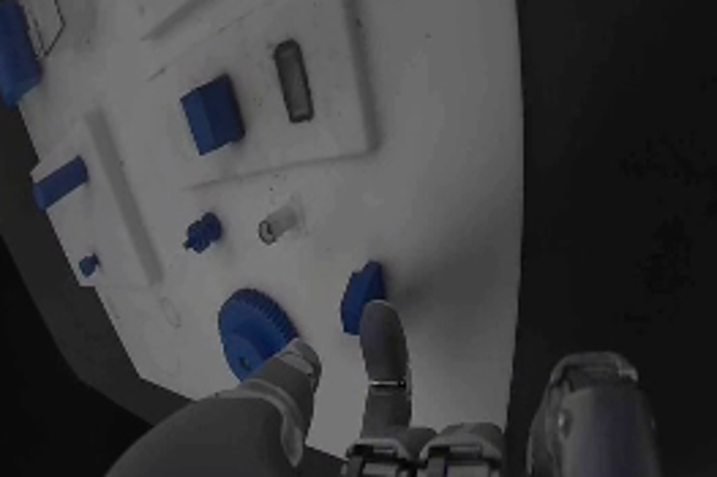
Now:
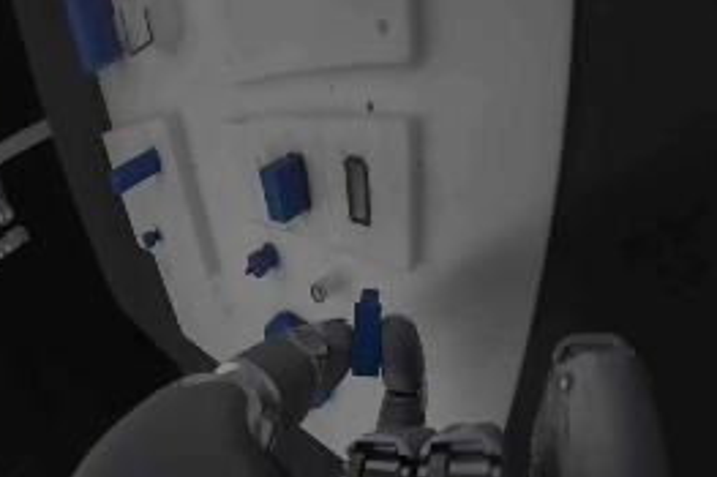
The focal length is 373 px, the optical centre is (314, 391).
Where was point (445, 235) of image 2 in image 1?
[402, 95]
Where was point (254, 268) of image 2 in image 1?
[194, 241]
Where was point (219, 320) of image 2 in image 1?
[171, 338]
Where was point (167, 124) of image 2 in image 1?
[89, 123]
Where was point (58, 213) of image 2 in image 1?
[10, 303]
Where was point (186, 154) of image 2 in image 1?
[112, 150]
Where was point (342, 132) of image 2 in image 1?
[266, 20]
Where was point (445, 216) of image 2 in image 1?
[397, 72]
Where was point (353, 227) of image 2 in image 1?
[295, 130]
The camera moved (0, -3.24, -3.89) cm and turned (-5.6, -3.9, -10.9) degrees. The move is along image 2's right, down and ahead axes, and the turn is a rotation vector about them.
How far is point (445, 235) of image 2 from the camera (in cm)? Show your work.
In image 1: (402, 95)
Lens distortion: too large to triangulate
Estimated depth ≈ 13.5 cm
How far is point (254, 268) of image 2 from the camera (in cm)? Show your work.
In image 1: (194, 241)
Lens distortion: too large to triangulate
Estimated depth ≈ 22.3 cm
